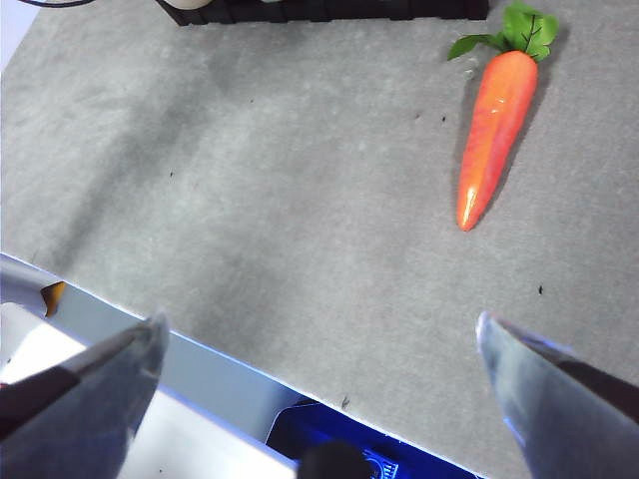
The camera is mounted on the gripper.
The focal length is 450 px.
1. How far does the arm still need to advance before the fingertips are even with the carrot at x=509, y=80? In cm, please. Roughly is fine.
Looks like 24 cm.
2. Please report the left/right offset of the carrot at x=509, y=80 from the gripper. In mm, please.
Maybe 136 mm to the right.
